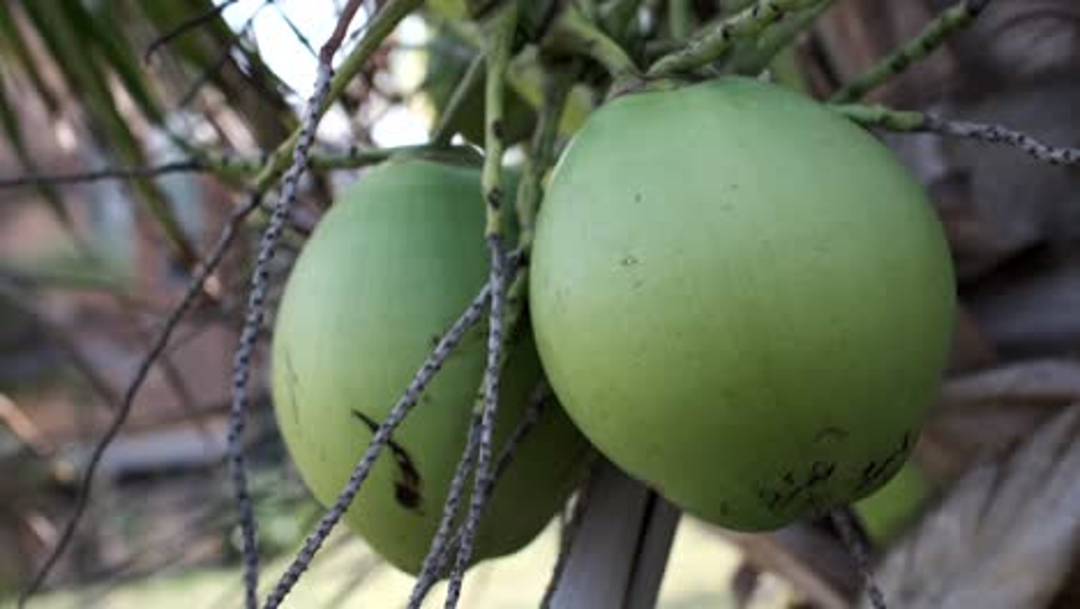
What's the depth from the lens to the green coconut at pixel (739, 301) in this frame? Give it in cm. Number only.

93

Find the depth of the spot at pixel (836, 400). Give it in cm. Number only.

95

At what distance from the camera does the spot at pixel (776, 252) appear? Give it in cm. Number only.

93

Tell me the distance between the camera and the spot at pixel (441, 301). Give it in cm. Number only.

106

